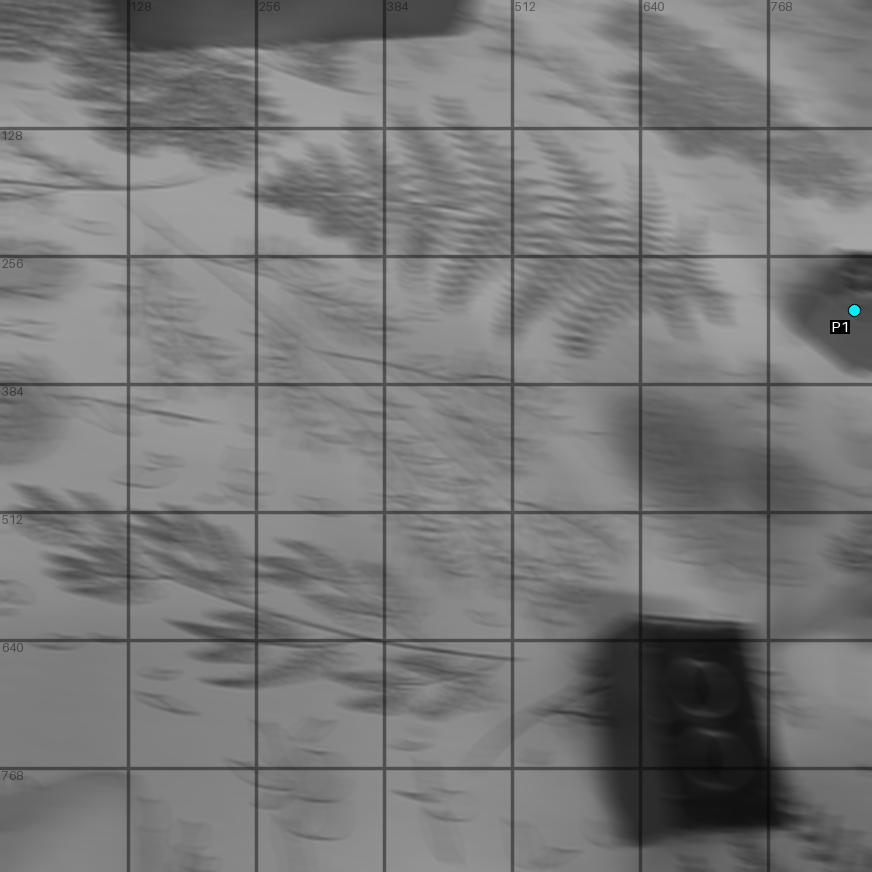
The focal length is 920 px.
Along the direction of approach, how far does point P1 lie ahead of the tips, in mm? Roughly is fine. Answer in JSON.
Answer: {"estimate_mm": 232}
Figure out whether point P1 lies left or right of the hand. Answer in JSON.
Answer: {"estimate": "right"}
